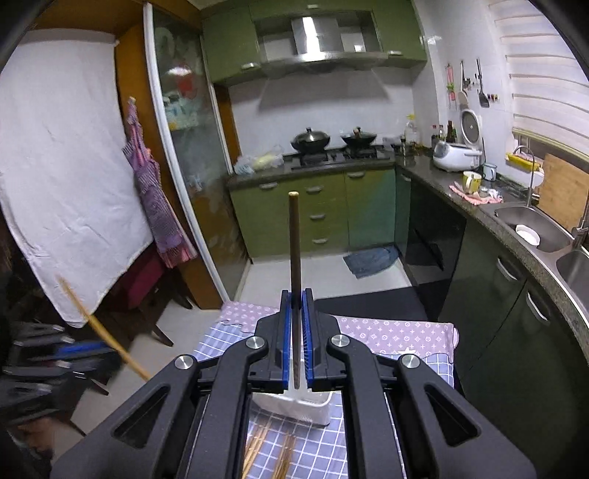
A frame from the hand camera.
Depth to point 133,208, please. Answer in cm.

~105.0 centimetres

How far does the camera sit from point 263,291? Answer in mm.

~1754 millimetres

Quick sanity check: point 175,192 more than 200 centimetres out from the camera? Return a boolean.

False

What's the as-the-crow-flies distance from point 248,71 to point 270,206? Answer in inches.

~43.6 inches

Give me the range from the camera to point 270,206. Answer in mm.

~1734 millimetres

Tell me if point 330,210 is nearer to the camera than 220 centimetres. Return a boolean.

True

